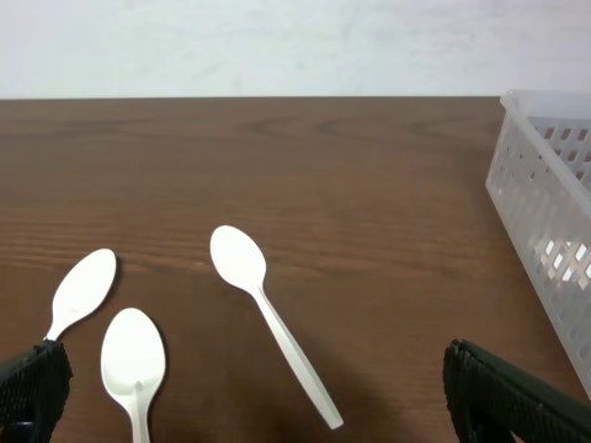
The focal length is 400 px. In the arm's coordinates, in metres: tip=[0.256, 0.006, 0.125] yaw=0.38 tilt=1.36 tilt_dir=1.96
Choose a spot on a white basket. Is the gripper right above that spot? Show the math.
White basket: pixel (564, 180)
Spot straight below the gripper: below the picture
Error right in the picture ≈ 0.191 m
Error up in the picture ≈ 0.155 m
Picture right, in the arm's axes = (cos(yaw), sin(yaw)) = (cos(0.38), sin(0.38)) = (0.929, 0.371)
Picture up, in the arm's axes = (-sin(yaw), cos(yaw)) = (-0.371, 0.929)
Move = error right × picture right + error up × picture up = 0.191 × (0.929, 0.371) + 0.155 × (-0.371, 0.929) = (0.120, 0.215) m
New position = tip + move = (0.256, 0.006) + (0.120, 0.215) = (0.376, 0.221) m
Distance to move = √(0.120² + 0.215²) = 0.246 m
Lined up (within 0.02 m)? 0.246 ≥ 0.02, so no
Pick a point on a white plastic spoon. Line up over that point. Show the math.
White plastic spoon: pixel (132, 351)
Spot straight below the gripper: below the picture
Error right in the picture ≈ -0.075 m
Error up in the picture ≈ 0.089 m
Picture right, in the arm's axes = (cos(yaw), sin(yaw)) = (cos(0.38), sin(0.38)) = (0.929, 0.371)
Picture up, in the arm's axes = (-sin(yaw), cos(yaw)) = (-0.371, 0.929)
Move = error right × picture right + error up × picture up = -0.075 × (0.929, 0.371) + 0.089 × (-0.371, 0.929) = (-0.103, 0.055) m
New position = tip + move = (0.256, 0.006) + (-0.103, 0.055) = (0.153, 0.061) m
Distance to move = √((-0.103)² + 0.055²) = 0.117 m
Lined up before the move (within 0.02 m)? 0.117 ≥ 0.02, so no
